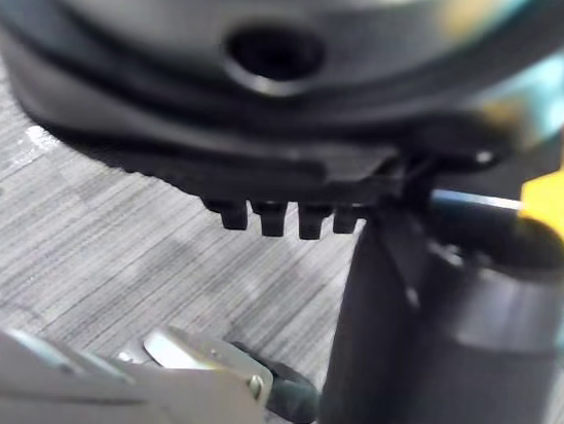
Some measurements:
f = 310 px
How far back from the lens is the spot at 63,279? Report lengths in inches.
roughly 22.4 in
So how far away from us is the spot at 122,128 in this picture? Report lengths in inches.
roughly 1.9 in
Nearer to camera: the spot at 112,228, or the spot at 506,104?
the spot at 506,104
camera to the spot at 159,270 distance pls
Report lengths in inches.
roughly 23.3 in
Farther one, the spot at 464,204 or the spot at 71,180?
the spot at 71,180
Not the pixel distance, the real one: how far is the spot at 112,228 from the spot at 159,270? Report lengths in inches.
roughly 4.6 in
